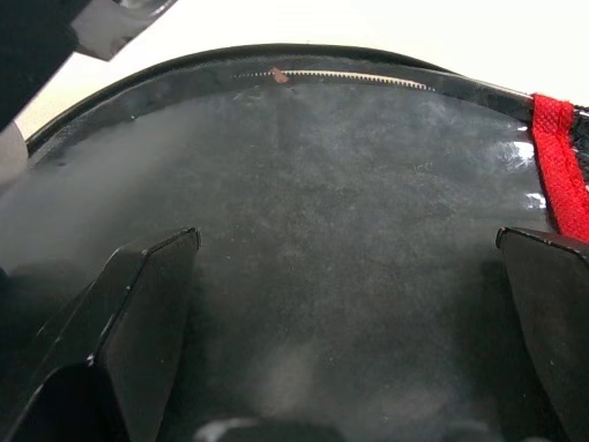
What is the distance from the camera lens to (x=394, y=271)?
10.3 cm

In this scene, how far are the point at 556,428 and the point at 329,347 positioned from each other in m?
0.044

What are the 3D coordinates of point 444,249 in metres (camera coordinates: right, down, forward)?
(0.035, 0.007, 0.106)

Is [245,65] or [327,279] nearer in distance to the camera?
[327,279]

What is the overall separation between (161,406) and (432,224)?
0.072 m

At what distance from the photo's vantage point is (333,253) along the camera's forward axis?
108 mm

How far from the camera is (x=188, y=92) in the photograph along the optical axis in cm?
14.5

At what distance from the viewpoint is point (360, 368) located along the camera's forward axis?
91 millimetres

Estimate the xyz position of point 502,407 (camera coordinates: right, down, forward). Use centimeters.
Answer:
(3.9, 3.5, 8.4)

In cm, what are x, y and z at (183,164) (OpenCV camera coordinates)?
(-3.1, -1.6, 12.6)

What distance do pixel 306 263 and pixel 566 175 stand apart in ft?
0.239

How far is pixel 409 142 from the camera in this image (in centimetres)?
12.9

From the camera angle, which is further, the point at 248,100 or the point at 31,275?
the point at 248,100

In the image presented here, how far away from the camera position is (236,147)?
13.0 cm

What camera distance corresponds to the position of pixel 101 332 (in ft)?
0.202

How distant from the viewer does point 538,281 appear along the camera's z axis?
8.1cm

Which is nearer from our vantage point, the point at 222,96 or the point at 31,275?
the point at 31,275

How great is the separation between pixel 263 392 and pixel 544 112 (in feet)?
0.356

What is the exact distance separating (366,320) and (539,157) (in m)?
0.070

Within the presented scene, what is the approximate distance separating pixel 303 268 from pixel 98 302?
0.049m

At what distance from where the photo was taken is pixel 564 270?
7.4 cm
